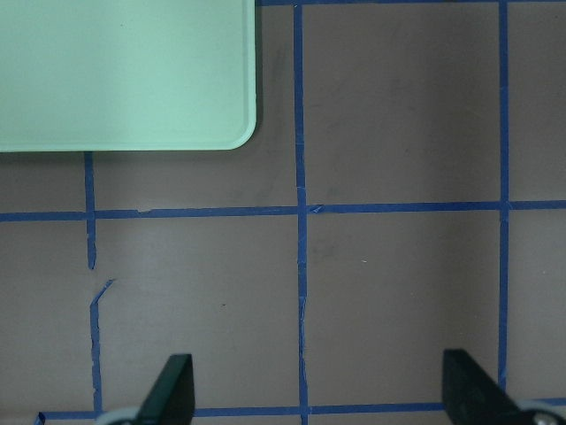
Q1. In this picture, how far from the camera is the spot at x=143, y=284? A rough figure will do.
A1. 49 cm.

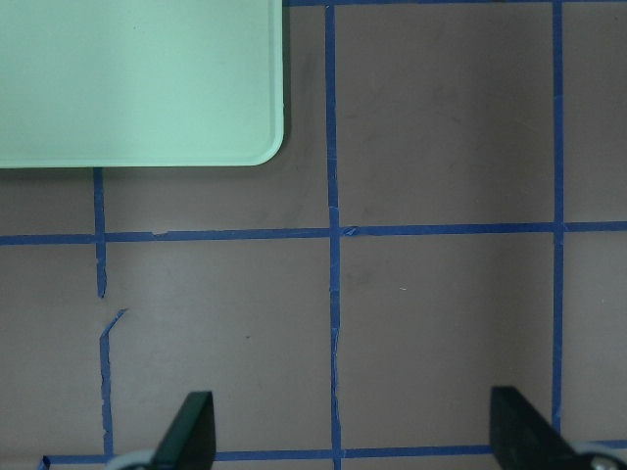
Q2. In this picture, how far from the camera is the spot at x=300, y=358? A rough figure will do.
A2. 49 cm.

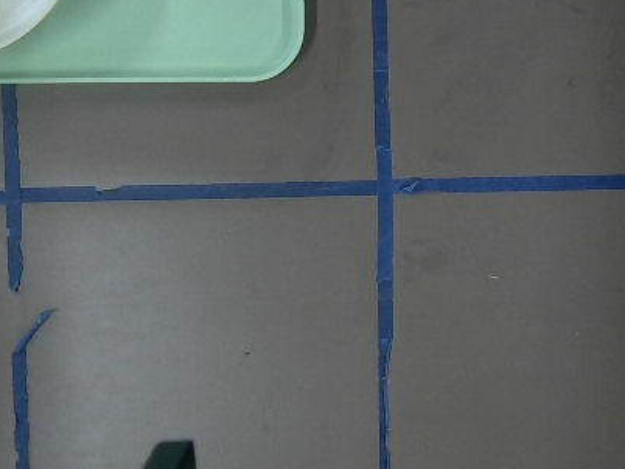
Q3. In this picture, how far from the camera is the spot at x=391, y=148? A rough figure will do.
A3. 48 cm.

